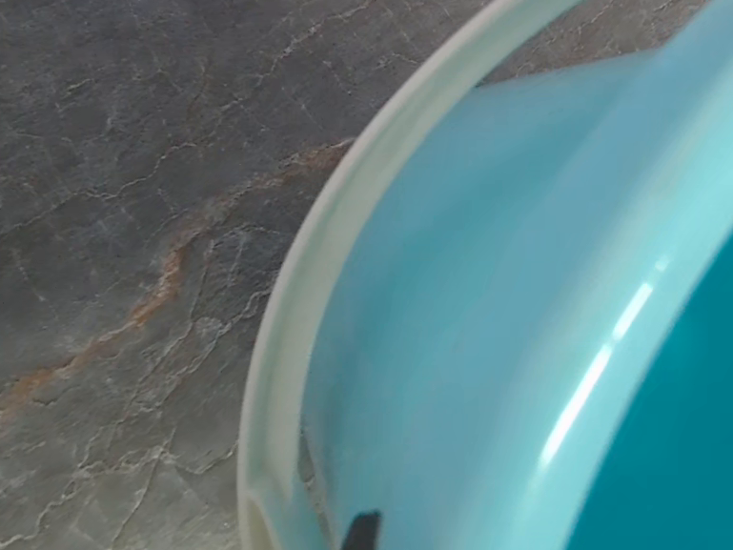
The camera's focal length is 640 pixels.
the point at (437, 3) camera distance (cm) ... 32.4
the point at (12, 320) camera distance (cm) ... 25.6
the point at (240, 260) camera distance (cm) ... 28.3
